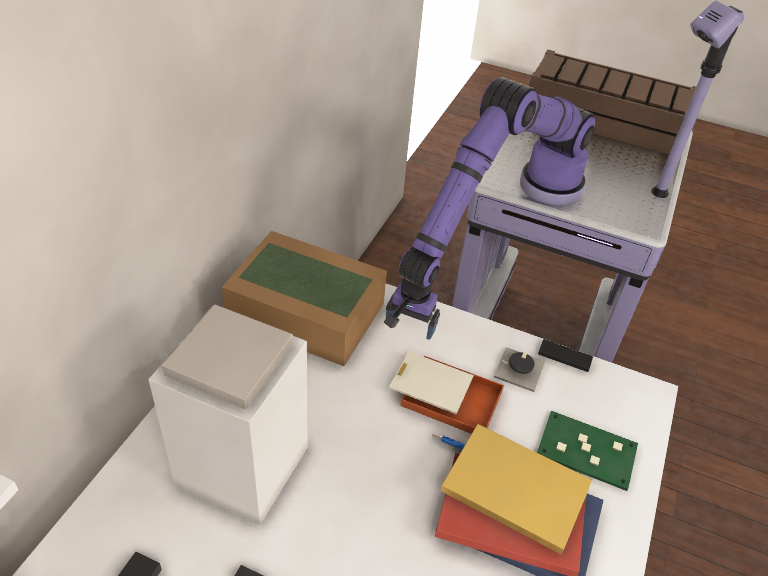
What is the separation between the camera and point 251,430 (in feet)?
4.43

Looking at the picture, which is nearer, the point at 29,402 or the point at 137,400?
the point at 29,402

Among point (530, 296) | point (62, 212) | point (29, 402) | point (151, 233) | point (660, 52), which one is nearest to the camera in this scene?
point (62, 212)

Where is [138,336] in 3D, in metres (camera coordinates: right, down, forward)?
(-0.605, 0.120, 1.815)

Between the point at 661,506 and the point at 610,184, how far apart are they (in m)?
1.14

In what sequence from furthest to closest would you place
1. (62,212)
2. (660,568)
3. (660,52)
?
(660,52) > (660,568) > (62,212)

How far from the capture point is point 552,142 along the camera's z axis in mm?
2049

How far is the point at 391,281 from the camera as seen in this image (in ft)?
10.64

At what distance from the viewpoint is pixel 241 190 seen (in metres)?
2.06

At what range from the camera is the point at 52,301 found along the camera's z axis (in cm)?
147.3

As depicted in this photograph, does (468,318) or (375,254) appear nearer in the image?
(468,318)

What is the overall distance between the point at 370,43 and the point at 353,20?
21.1cm

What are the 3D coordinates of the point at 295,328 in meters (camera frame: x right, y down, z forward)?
(-0.229, 0.105, 1.905)

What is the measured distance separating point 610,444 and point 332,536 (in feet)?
2.33

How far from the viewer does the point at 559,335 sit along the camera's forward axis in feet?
10.10

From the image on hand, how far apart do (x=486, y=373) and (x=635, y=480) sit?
1.461ft

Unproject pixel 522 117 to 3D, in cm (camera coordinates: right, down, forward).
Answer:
(30.5, -37.5, 161.9)

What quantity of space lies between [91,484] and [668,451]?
6.574 feet

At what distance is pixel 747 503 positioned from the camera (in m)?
2.56

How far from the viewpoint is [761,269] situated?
3473 millimetres

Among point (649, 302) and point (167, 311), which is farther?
point (649, 302)

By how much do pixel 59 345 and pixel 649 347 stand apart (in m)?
2.35

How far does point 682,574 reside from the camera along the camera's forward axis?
2.36m
